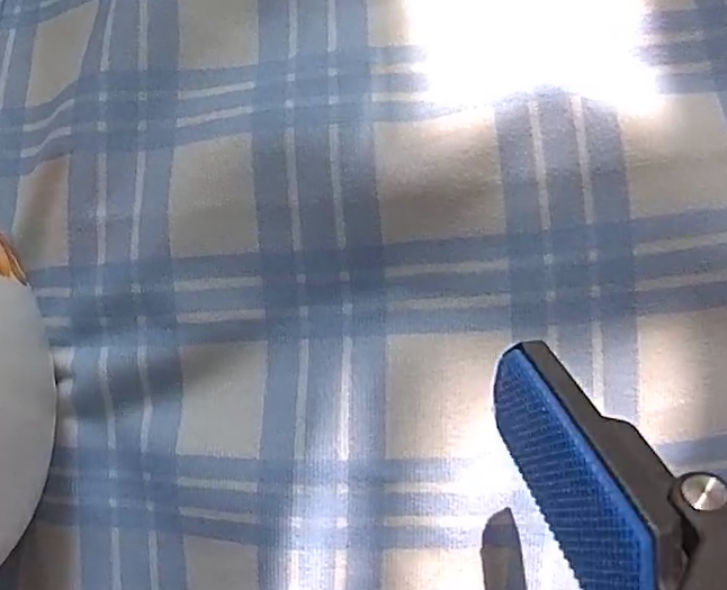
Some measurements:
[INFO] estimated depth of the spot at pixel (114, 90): 17 cm.
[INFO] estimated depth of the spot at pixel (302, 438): 16 cm.
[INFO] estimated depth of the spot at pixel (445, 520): 15 cm.
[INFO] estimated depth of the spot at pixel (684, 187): 15 cm.
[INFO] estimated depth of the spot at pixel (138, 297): 16 cm.
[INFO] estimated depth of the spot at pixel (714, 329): 14 cm.
